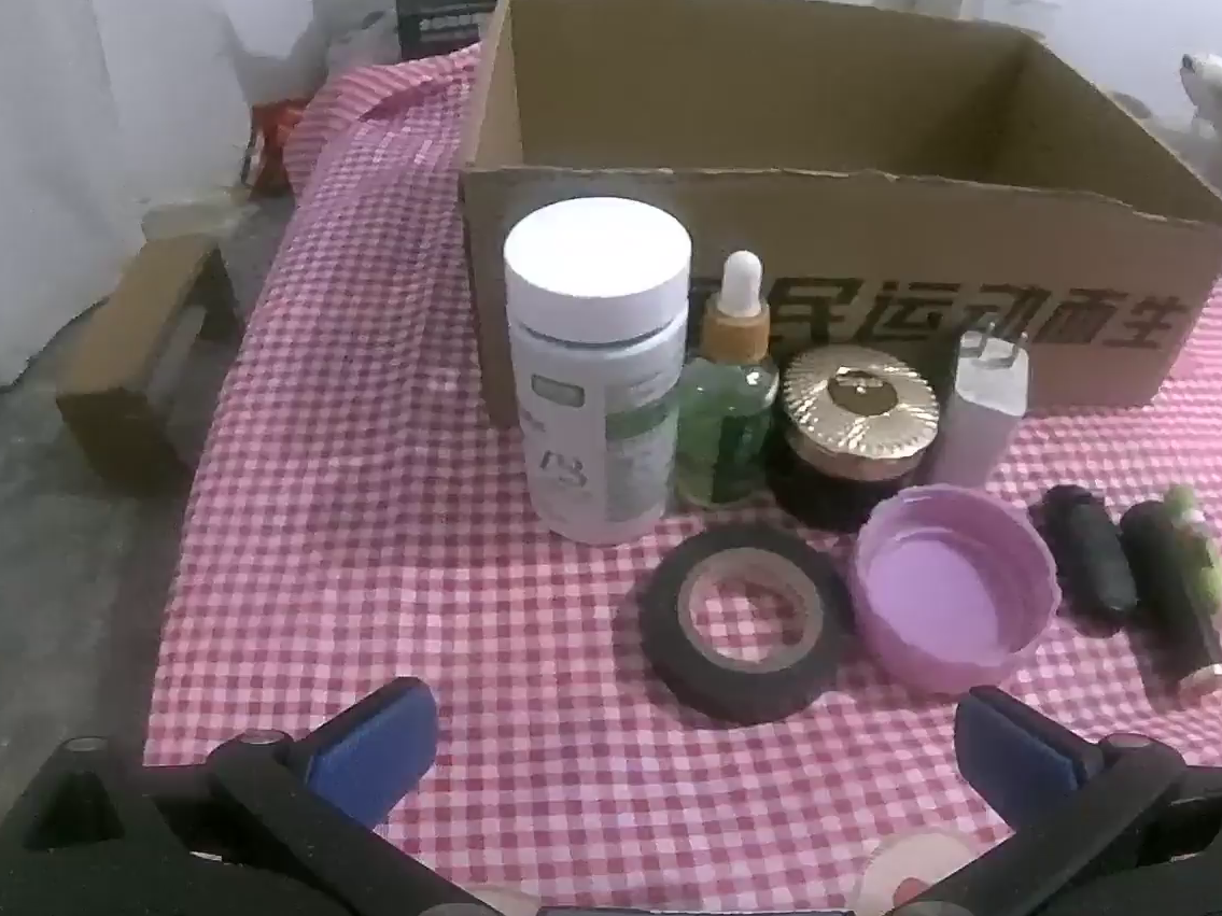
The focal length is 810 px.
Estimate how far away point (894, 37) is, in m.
0.39
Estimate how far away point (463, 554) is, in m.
0.27
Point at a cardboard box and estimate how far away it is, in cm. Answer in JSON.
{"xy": [1084, 215], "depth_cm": 25.2}
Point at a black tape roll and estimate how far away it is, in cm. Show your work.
Pixel: (738, 692)
Endpoints: (650, 576), (837, 669)
Size in the image = sqrt((837 - 650)^2 + (669 - 576)^2) = 209 px
Real size: about 6.4 cm
Depth = focal length * real size / size in the image = 810 * 6.4 / 209 = 24.8 cm
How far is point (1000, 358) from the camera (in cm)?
28.3
